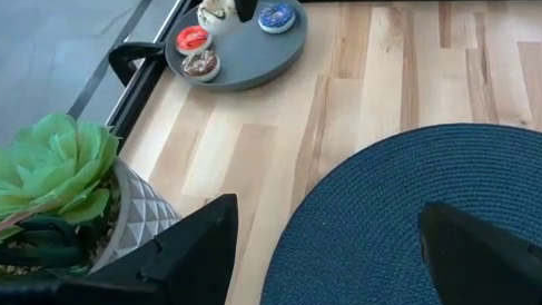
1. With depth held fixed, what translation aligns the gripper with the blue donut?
4.1 centimeters to the left / 6.2 centimeters up
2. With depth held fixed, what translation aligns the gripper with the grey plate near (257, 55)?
6.6 centimeters to the left / 1.0 centimeters up
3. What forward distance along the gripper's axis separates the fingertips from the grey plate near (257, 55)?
approx. 38.9 centimeters
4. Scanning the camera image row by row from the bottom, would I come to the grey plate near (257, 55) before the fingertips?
no
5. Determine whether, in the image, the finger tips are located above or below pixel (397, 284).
above
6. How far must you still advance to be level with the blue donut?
approx. 43.2 centimeters
